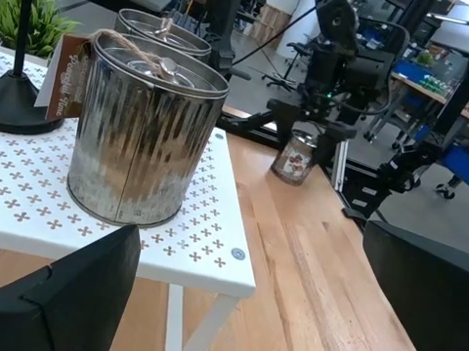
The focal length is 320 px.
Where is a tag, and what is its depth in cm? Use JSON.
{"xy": [63, 92], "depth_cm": 17.6}
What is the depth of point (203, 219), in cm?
22.3
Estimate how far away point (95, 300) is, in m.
0.077
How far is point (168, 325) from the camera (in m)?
0.298
